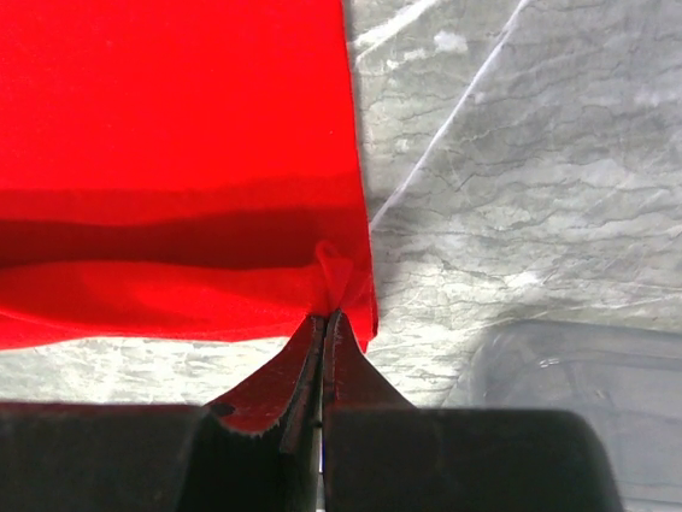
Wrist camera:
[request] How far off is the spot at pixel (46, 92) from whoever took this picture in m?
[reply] 0.142m
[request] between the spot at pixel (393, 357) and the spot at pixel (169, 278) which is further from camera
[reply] the spot at pixel (393, 357)
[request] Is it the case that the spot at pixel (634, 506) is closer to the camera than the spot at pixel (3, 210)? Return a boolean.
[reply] false
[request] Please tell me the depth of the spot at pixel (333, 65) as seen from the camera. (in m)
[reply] 0.130m
